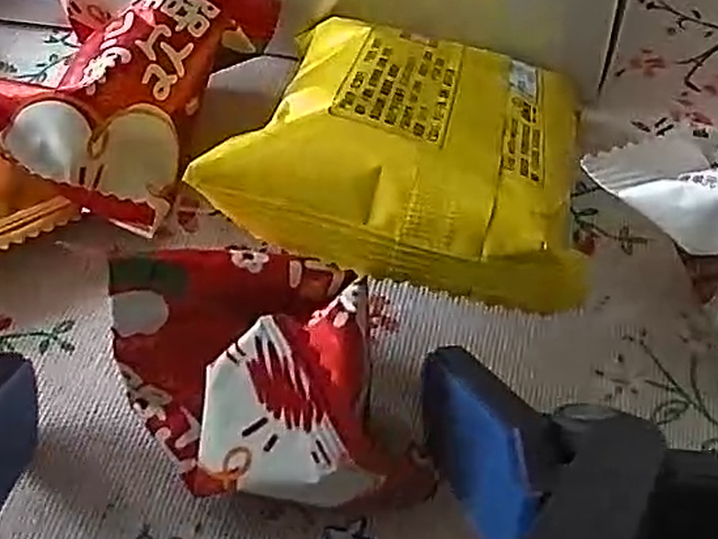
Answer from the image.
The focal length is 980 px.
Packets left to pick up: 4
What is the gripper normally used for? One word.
Grasping

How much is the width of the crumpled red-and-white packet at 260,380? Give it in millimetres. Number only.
33

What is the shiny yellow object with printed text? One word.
Packet

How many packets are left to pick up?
4 packets

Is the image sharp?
No, the image is somewhat soft and the small print is blurry.

